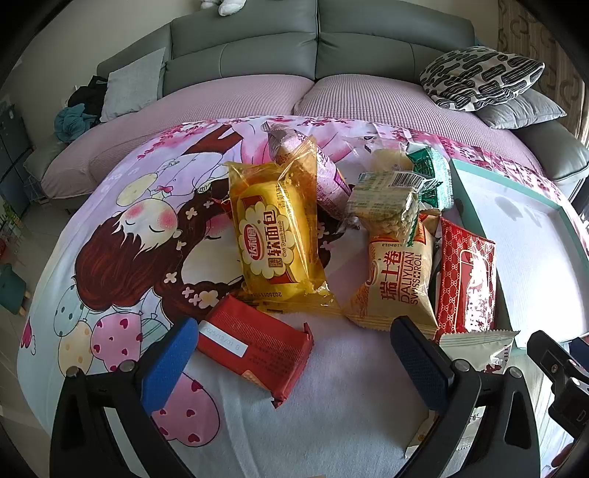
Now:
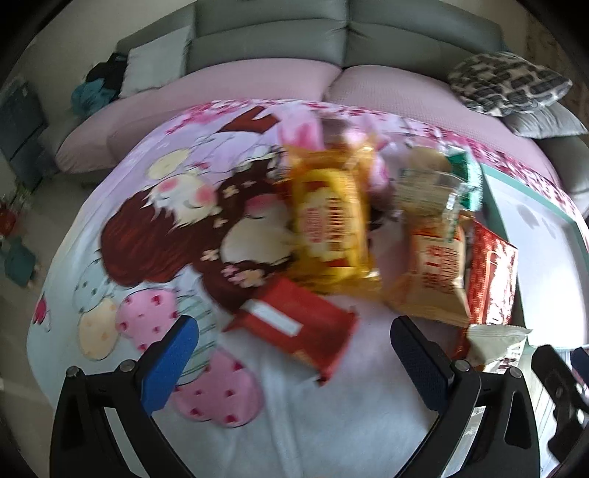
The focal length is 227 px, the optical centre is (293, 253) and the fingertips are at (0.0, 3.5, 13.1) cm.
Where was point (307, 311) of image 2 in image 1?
[255, 331]
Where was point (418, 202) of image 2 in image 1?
[372, 205]
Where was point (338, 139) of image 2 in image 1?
[280, 150]
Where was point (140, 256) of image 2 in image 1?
[109, 282]
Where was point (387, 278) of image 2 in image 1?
[344, 291]
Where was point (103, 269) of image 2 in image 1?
[78, 295]
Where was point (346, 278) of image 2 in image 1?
[294, 294]
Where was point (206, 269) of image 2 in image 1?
[168, 292]
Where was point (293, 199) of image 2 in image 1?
[237, 217]
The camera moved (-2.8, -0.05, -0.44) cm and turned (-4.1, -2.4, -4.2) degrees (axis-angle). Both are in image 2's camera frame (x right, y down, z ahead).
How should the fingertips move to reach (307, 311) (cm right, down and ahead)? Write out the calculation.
Match in image 1: (255, 331)
Lens distortion: small
Corrected for the turn = (255, 331) rotated by (4.1, 2.4, 4.2) degrees = (261, 310)
Shift in x = 261 - 307 = -46 px
Pixels from centre = 261 - 293 = -32 px
Depth = (focal length * move right - pixels from centre * move ahead) / shift = (227 * (-2.8) - (-32) * (-0.44)) / (-46) = (-635.6 - 14.08) / (-46) = -649.68 / (-46) = 14.1 cm
Right of the camera = (x - centre x) * depth / focal length = (307 - 293) * 14.1 / 227 = 0.9 cm
Down from the camera = (y - centre y) * depth / focal length = (311 - 253) * 14.1 / 227 = 3.6 cm
Offset = (right, down, depth) - fingertips = (0.9, 3.6, 14.1) - (0.0, 3.5, 13.1) = (0.9, 0.1, 1.0) cm
Between the fingers? maybe
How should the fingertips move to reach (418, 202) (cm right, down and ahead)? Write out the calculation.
Match in image 1: (372, 205)
Lens distortion: too large to triangulate
Depth by eye ≈ 14.2 cm
Right of the camera ≈ 9.0 cm
Down from the camera ≈ -3.7 cm
Offset = (right, down, depth) - fingertips = (9.0, -3.7, 14.2) - (0.0, 3.5, 13.1) = (9.0, -7.2, 1.1) cm
Between the fingers? no
